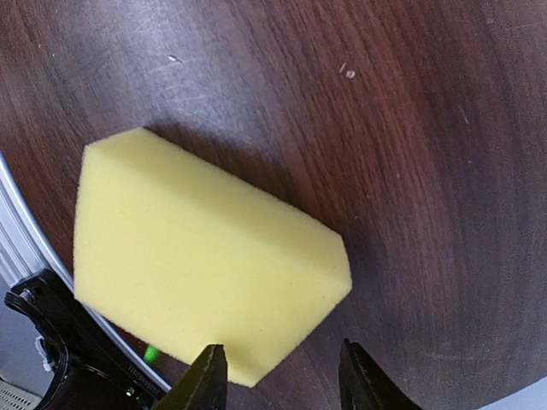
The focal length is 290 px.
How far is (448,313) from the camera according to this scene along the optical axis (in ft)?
0.38

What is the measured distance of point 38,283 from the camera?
0.443 ft

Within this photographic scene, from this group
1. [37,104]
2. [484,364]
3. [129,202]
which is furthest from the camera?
[484,364]

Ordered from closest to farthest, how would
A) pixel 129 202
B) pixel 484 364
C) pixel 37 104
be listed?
pixel 129 202, pixel 37 104, pixel 484 364

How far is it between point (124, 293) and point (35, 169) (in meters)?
0.09

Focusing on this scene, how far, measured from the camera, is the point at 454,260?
0.10 metres

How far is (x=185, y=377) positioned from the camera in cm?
6.9

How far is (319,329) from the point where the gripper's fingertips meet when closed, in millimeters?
38

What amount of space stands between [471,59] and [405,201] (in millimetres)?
55

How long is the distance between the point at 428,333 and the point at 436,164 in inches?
3.44

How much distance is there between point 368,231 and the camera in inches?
4.01

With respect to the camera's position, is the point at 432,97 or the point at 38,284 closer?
the point at 432,97

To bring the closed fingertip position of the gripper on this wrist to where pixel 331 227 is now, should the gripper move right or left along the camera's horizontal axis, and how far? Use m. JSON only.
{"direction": "right", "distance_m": 0.017}

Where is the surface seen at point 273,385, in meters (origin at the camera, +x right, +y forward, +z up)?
(-0.002, 0.151, -0.110)

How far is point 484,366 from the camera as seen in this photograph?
0.13 meters

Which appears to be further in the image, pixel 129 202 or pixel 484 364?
pixel 484 364

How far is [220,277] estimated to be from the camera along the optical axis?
8.1cm

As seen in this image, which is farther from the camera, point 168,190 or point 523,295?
point 523,295

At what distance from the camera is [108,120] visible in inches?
3.74

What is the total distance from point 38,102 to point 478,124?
17.9 centimetres

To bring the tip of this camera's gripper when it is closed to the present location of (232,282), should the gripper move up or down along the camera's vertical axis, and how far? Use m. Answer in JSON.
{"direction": "up", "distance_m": 0.032}

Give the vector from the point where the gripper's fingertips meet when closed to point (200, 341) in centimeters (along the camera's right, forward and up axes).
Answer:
(-2.9, 0.0, 0.5)

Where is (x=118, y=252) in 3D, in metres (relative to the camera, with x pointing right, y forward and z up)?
(-0.050, 0.080, -0.015)

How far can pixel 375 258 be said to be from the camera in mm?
106

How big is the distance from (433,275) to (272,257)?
7.4cm

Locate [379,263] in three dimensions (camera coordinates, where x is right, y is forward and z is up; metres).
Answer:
(0.039, 0.107, -0.024)

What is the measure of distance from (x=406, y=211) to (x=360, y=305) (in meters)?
0.05
